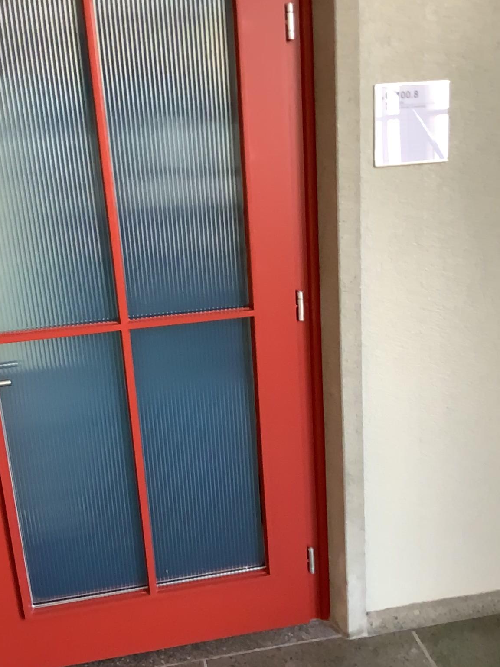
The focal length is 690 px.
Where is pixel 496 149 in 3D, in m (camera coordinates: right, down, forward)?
(0.70, -0.53, 1.99)

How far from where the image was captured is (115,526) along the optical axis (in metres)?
2.11

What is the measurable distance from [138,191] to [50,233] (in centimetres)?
97

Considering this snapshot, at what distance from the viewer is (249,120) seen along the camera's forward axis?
1891 mm

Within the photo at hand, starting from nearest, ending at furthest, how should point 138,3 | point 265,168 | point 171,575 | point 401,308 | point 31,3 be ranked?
point 138,3 < point 265,168 < point 401,308 < point 171,575 < point 31,3

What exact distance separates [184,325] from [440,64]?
101 cm

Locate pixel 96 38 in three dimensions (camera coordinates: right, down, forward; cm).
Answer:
(-40, -77, 179)

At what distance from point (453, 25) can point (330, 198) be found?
1.86 feet

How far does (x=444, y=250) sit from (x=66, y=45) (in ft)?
5.48

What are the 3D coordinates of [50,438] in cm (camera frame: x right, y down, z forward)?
(-58, 31, 200)

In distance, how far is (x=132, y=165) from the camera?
6.22 feet

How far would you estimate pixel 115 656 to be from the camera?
7.33ft

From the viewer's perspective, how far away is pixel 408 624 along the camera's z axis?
2.30 meters

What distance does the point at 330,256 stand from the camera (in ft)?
6.40

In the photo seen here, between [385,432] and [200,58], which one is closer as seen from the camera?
[200,58]

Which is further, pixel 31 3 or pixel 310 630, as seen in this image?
pixel 31 3

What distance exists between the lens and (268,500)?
7.21ft

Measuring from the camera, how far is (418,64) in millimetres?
1883

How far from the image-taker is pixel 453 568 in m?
2.34

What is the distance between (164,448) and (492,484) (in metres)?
1.08

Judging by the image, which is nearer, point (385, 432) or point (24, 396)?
point (24, 396)

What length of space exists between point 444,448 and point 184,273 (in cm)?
100

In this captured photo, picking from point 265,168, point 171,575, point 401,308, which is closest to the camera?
point 265,168
